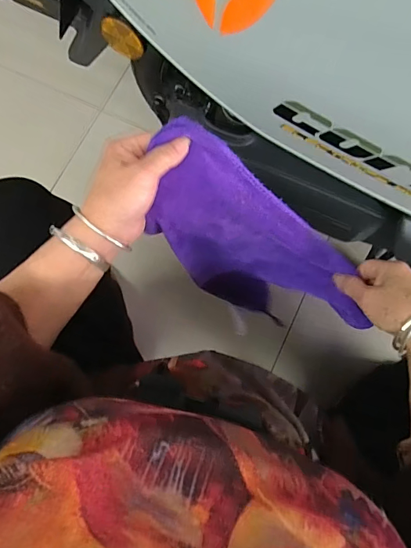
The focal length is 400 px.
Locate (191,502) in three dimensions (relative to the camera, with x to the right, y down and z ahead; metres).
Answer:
(-0.007, 0.119, 0.210)

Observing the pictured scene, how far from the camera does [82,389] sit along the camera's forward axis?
0.308m

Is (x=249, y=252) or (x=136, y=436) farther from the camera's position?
(x=249, y=252)

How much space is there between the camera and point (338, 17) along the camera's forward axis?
20.31 inches

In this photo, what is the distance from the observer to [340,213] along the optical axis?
0.554 metres

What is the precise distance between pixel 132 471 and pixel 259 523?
0.070 m

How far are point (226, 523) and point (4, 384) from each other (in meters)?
0.165

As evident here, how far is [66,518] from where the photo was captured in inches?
7.34

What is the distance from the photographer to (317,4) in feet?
1.686

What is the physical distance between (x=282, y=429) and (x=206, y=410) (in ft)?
0.202

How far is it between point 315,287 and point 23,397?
1.104ft

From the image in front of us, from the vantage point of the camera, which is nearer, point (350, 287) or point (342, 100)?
point (350, 287)

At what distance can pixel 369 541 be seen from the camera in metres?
0.209

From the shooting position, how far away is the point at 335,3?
19.99 inches

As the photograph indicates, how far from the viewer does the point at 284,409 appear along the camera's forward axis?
33.5 centimetres

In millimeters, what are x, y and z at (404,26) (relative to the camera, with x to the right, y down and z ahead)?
(249, -309, 490)

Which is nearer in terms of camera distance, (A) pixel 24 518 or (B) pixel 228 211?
(A) pixel 24 518

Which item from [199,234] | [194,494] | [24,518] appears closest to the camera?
[24,518]

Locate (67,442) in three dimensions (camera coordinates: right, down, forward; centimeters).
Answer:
(-7.6, 9.3, 22.4)

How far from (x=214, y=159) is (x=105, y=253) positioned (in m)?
0.133

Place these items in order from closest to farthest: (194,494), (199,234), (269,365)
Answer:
(194,494) → (199,234) → (269,365)

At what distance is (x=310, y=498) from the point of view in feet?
0.715

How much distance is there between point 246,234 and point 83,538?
12.72 inches
